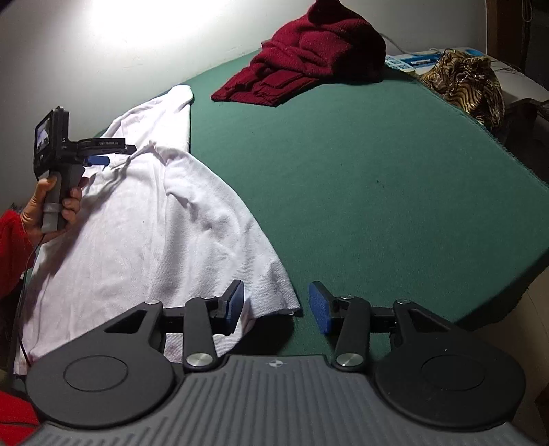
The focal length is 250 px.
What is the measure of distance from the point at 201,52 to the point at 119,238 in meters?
0.633

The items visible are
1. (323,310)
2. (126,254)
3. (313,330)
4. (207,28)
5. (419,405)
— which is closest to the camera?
(419,405)

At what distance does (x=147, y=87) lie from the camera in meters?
0.641

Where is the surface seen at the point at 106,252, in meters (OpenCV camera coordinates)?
(-0.208, 0.035, 0.262)

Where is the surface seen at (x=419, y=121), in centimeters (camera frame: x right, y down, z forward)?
(17.1, -12.3, 25.6)

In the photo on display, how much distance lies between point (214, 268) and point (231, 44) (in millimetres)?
730

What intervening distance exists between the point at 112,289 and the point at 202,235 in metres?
0.123

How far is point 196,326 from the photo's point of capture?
7.4 cm

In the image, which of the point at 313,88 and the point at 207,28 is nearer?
the point at 313,88

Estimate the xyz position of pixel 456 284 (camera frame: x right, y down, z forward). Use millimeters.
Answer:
(124, 42, 142)

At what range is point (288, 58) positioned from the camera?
1.294ft

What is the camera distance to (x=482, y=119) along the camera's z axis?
38.4 cm

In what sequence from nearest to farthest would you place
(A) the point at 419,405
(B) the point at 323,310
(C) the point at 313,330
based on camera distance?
1. (A) the point at 419,405
2. (B) the point at 323,310
3. (C) the point at 313,330

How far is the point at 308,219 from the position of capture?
215 millimetres

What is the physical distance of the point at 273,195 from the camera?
0.802 feet

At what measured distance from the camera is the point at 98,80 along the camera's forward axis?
0.559 m

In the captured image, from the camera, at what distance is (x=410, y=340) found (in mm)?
61

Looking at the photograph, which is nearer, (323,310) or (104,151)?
(323,310)

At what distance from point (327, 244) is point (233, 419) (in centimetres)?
16.4

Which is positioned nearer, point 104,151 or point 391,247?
point 391,247

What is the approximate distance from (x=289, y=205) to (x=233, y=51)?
665 millimetres

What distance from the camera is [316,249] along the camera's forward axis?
0.638 feet

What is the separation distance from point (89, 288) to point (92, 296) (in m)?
0.018
